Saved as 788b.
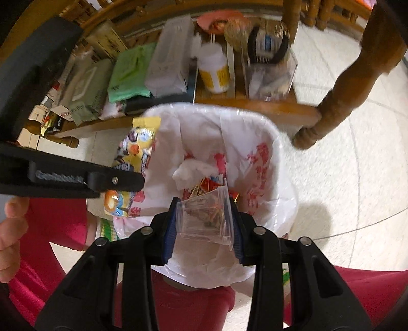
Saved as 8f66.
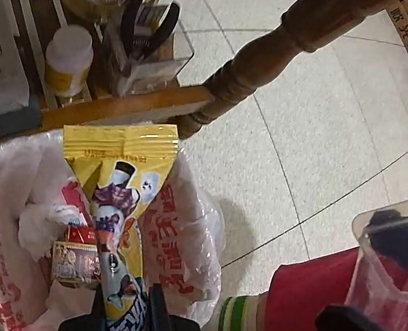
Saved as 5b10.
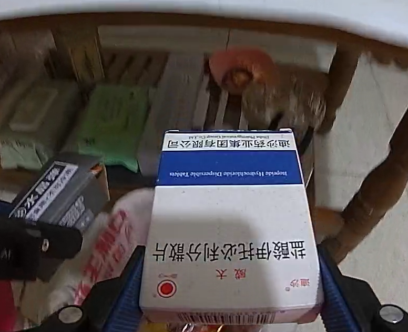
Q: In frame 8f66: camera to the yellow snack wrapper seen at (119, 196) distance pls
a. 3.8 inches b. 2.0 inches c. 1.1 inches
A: a. 3.8 inches
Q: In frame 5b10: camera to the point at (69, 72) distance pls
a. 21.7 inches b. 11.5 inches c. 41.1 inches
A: a. 21.7 inches
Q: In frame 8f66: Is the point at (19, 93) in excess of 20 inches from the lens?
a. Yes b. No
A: b. No
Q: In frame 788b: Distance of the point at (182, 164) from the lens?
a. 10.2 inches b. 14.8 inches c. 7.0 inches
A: b. 14.8 inches
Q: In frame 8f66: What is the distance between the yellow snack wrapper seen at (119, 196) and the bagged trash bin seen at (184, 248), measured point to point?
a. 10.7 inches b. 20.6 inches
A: a. 10.7 inches
